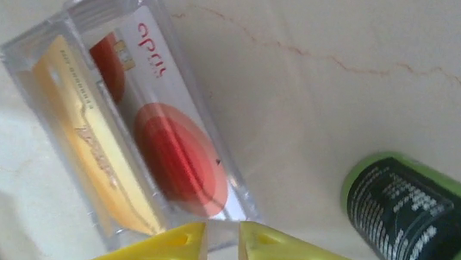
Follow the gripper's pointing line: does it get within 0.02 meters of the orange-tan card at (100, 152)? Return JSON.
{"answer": false}
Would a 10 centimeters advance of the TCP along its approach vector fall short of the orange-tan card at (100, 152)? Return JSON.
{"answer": false}
